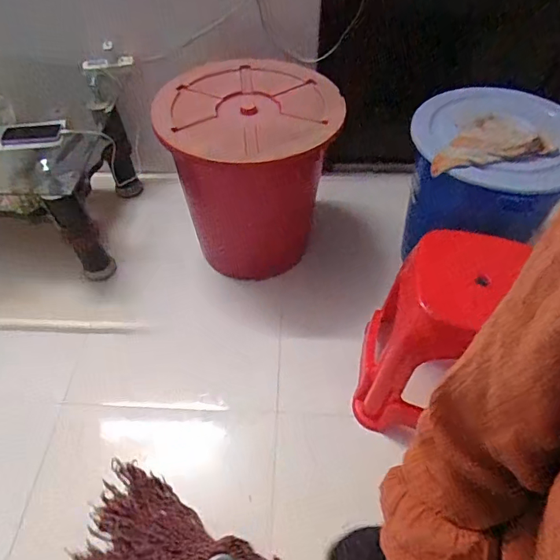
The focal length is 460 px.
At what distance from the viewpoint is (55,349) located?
1.399 m

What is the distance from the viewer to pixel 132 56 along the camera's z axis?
1.519 m

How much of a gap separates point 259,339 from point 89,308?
1.864 ft

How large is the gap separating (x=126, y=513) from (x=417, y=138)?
127.4 centimetres

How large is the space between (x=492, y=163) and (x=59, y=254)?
1283mm

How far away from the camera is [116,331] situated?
1409 mm

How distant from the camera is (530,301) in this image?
232mm

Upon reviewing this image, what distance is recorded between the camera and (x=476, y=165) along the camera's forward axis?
1.174 m

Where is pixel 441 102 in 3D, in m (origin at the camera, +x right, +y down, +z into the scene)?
(0.476, -0.522, 1.373)

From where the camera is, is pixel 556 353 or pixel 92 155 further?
pixel 92 155

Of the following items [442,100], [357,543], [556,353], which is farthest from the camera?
[442,100]

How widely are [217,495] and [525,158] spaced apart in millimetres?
1207

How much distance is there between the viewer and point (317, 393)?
141.8 centimetres

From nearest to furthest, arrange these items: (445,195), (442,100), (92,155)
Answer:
(445,195), (442,100), (92,155)

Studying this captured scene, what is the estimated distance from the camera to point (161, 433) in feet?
4.199

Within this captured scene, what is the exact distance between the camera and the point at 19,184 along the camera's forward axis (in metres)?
1.329

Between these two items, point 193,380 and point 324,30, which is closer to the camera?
point 193,380

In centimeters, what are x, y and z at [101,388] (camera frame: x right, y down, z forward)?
(-54.9, 33.3, 138.2)

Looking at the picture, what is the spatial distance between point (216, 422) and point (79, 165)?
0.955 meters

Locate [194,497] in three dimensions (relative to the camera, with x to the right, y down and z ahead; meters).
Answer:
(-0.234, 0.596, 1.234)

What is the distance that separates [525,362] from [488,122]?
122.5 centimetres

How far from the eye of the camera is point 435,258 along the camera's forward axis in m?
1.033

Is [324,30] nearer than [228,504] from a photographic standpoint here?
No
